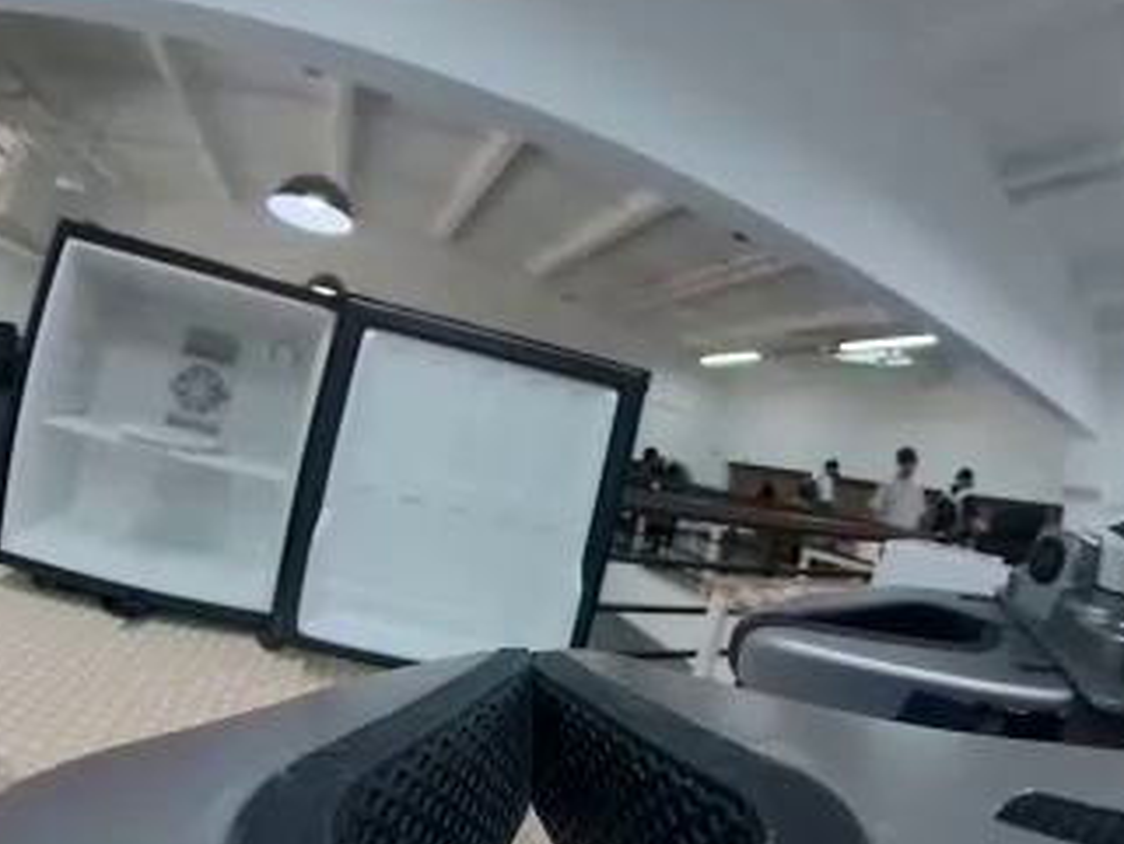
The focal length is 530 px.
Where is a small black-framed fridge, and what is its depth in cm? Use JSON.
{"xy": [470, 453], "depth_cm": 66.2}
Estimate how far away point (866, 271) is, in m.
2.20
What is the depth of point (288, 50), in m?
1.46
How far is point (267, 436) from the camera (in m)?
0.84
